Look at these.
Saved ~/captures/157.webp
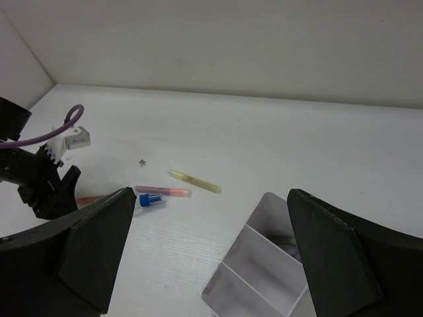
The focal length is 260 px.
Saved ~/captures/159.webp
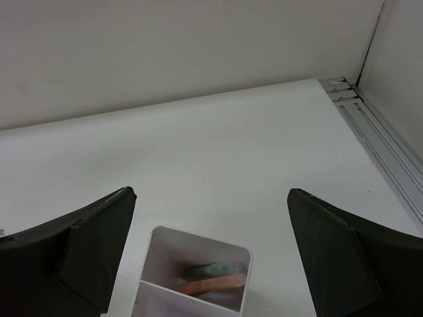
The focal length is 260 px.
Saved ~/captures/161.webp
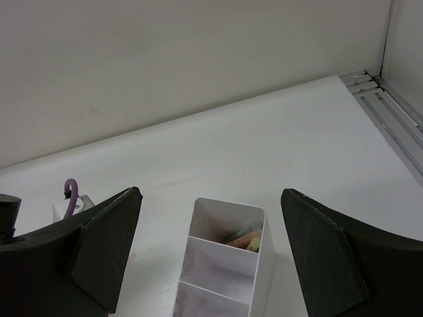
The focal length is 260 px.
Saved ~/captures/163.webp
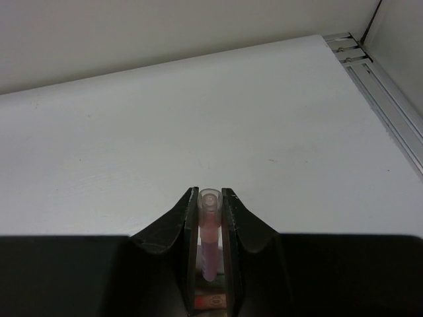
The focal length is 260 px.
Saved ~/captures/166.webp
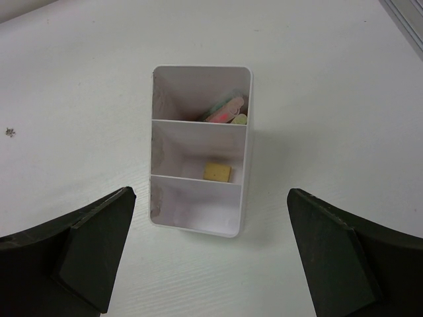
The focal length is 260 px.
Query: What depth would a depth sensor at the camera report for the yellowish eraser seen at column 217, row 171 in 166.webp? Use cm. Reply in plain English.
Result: 32.4 cm, roughly.
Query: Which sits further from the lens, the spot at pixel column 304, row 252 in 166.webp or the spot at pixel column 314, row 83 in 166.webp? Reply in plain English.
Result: The farther one is the spot at pixel column 314, row 83 in 166.webp.
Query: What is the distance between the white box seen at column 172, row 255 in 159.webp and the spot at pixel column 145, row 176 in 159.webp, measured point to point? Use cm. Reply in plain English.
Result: I'd say 19.6 cm.
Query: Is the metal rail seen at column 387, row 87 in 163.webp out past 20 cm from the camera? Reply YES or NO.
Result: YES.
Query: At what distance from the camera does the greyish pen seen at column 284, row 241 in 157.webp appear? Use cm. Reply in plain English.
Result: It's about 36.4 cm away.
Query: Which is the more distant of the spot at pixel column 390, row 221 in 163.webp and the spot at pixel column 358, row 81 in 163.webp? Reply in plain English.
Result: That would be the spot at pixel column 358, row 81 in 163.webp.
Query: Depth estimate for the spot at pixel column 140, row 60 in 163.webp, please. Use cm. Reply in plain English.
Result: 46.2 cm.
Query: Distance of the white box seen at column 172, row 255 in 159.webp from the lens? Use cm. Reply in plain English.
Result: Estimated at 28.3 cm.
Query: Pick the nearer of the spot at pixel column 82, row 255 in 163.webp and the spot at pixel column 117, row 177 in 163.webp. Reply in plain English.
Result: The spot at pixel column 82, row 255 in 163.webp, by the look of it.
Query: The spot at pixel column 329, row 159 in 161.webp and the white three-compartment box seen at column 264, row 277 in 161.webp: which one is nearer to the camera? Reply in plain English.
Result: The white three-compartment box seen at column 264, row 277 in 161.webp is closer to the camera.
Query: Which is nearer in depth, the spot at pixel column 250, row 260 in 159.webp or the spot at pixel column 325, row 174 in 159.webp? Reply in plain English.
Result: Looks like the spot at pixel column 250, row 260 in 159.webp.
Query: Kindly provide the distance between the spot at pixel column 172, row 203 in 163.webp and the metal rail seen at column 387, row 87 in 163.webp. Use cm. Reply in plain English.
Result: Somewhere around 40.4 cm.
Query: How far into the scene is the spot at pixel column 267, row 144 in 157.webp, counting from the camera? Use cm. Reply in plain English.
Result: It's roughly 55.1 cm from the lens.
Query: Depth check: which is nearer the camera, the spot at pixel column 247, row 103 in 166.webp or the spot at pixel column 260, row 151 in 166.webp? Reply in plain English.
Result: Closer: the spot at pixel column 247, row 103 in 166.webp
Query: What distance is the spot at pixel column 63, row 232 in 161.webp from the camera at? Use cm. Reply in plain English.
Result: The camera is 8.3 cm from the spot at pixel column 63, row 232 in 161.webp.
